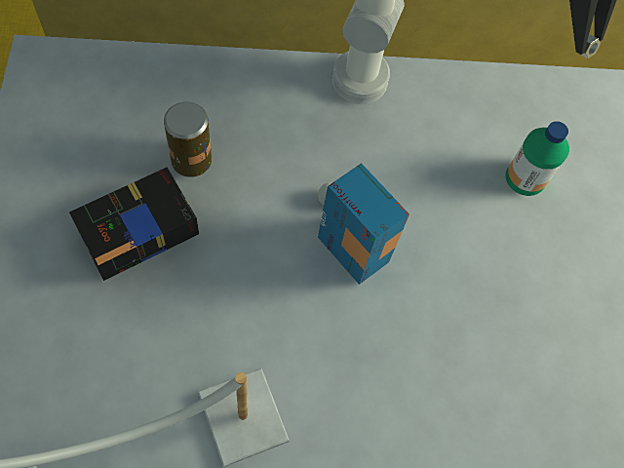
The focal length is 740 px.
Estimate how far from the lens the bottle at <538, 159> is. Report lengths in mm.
1132
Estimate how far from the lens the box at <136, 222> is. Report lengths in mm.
1085
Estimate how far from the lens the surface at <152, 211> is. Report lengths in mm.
1095
